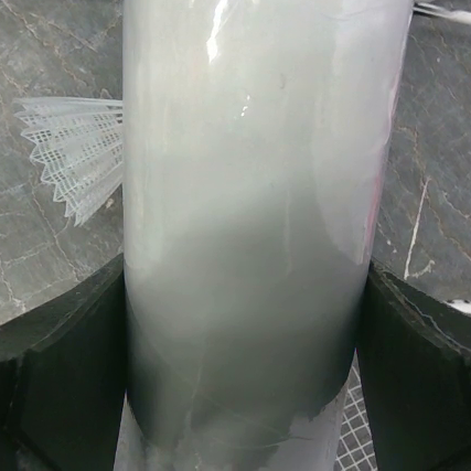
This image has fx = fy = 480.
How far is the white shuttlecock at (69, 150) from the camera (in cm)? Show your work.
True size ~ 6.1 cm
Endpoints: (68, 99), (71, 217)
Size in pixels = sqrt((71 - 68)**2 + (217 - 99)**2) = 118 px
Depth = focal length * true size / size in pixels = 480 * 6.1 / 118 = 24.8 cm
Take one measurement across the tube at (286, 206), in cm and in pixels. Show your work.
True size ~ 5.7 cm
Endpoints: (124, 206), (377, 206)
Size in pixels = 377 - 124 = 253 px
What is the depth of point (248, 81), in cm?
8.6
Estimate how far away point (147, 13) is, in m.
0.090
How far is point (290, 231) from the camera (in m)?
0.095
